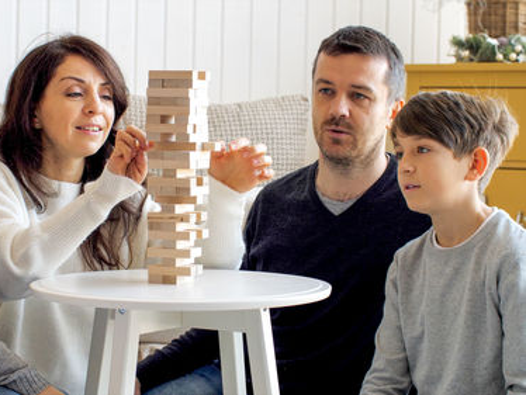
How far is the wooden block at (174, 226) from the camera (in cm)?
198.4
